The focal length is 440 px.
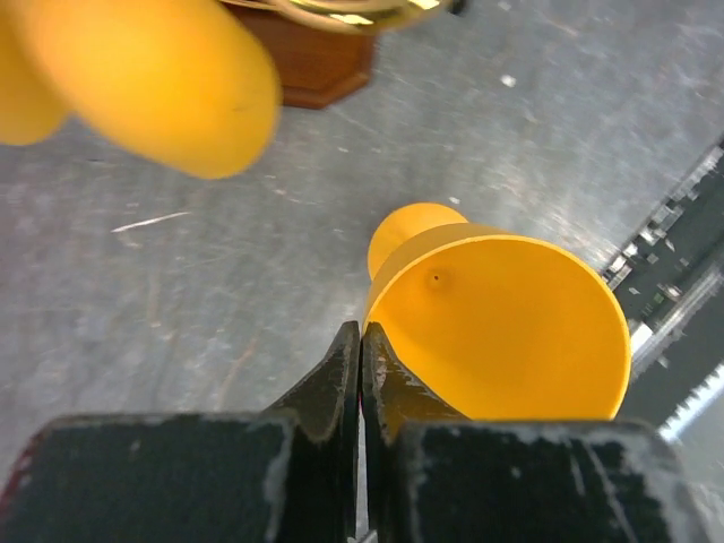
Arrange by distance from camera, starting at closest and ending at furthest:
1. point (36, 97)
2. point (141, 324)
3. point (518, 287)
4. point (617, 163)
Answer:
1. point (518, 287)
2. point (36, 97)
3. point (617, 163)
4. point (141, 324)

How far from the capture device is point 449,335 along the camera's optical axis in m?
0.199

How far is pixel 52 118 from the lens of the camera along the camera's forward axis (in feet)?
0.860

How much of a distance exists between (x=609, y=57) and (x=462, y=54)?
109 millimetres

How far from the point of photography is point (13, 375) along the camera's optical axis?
399 mm

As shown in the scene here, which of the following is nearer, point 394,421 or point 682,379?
point 394,421

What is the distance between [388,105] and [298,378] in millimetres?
235

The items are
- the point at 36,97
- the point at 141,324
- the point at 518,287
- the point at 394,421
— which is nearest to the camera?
the point at 394,421

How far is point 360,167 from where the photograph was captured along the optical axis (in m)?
0.352

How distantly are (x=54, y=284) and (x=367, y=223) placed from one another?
11.10 inches

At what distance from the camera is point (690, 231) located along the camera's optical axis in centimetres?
33.3

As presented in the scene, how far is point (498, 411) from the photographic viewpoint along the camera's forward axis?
164mm

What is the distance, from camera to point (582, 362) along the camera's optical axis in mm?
145

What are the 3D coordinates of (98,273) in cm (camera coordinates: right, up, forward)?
(-23.5, -0.2, 38.1)

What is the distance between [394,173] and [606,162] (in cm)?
16.3

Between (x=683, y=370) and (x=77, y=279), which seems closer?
(x=683, y=370)

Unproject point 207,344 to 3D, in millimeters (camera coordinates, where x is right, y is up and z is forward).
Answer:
(-139, -63, 379)

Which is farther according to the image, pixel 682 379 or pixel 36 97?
pixel 682 379

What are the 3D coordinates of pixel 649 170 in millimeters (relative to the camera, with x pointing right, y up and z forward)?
(214, 76, 332)

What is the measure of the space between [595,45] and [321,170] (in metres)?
0.227

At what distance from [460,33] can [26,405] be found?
49.6 cm

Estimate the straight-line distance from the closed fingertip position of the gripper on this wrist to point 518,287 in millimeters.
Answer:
65

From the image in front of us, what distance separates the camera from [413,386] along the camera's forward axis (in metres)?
0.089

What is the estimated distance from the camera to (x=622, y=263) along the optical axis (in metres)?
0.341

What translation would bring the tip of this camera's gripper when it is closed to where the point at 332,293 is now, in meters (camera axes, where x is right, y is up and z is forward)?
(-0.028, 0.000, 0.216)

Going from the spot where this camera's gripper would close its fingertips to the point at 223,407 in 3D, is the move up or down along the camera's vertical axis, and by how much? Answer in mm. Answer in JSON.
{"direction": "down", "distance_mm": 101}

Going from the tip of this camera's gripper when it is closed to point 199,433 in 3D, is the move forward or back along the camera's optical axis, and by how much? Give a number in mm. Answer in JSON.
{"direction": "back", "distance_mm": 116}
